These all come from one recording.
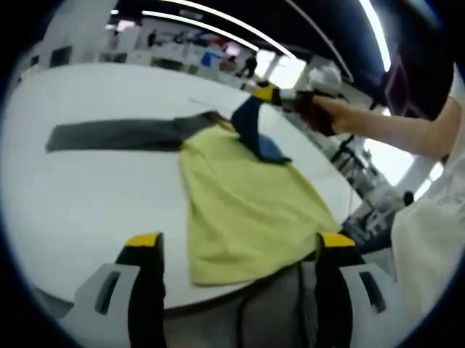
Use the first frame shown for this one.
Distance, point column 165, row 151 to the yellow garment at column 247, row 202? 17.4 cm or so.
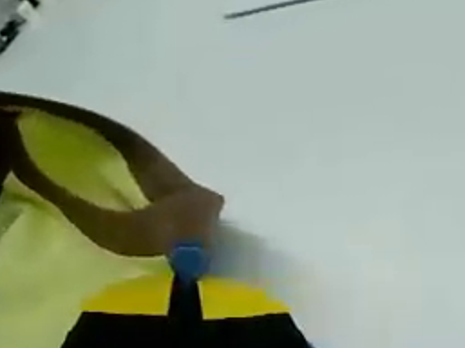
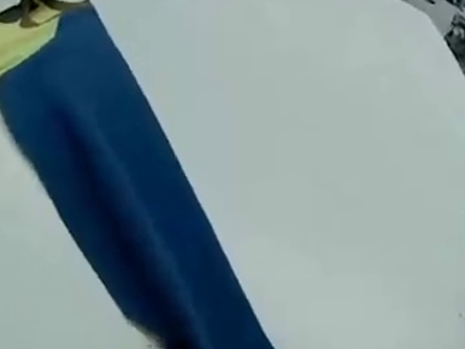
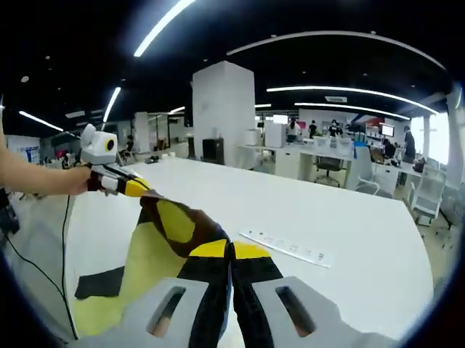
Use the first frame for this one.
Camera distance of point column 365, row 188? 177.5 cm or so.
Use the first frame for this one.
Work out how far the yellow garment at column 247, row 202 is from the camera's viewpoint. Its depth is about 25.2 cm.
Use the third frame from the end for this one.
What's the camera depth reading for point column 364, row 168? Around 14.4 cm.
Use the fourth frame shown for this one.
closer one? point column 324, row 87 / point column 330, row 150 Point column 330, row 150 is closer to the camera.
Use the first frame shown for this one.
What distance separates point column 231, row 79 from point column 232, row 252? About 262.5 cm apart.
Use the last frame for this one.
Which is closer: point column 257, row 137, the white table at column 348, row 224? It's the white table at column 348, row 224.
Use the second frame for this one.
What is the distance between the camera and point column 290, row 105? Roughly 18.6 cm from the viewpoint.
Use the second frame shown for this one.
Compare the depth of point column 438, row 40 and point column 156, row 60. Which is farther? It would be point column 156, row 60.
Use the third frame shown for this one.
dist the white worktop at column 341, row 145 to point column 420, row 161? About 7.8 cm, straight-line.
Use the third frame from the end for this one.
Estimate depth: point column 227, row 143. Estimated at 20.0 cm.
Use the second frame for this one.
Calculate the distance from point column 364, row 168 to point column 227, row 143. Just about 8.0 cm.
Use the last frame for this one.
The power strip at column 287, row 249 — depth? That's 36.4 cm.
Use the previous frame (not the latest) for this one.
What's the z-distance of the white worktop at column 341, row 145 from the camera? That's 20.9 cm.
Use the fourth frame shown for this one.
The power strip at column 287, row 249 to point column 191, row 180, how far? About 71.6 cm apart.
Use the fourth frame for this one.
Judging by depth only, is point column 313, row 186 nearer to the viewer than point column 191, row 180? yes
